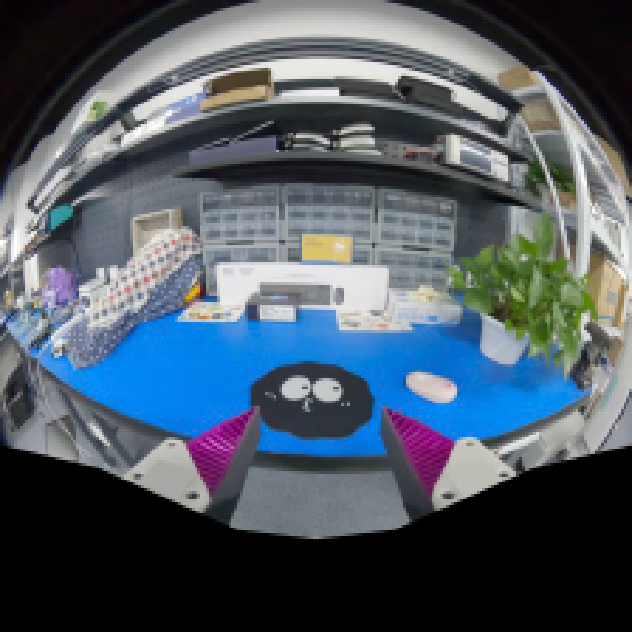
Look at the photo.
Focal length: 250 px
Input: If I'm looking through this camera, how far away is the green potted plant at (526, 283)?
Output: 38.0 cm
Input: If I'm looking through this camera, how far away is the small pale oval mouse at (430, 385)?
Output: 39.6 cm
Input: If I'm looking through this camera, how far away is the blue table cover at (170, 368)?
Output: 46.4 cm
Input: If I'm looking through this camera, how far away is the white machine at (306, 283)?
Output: 74.1 cm
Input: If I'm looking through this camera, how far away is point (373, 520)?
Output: 75.7 cm
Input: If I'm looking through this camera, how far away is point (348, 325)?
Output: 66.8 cm
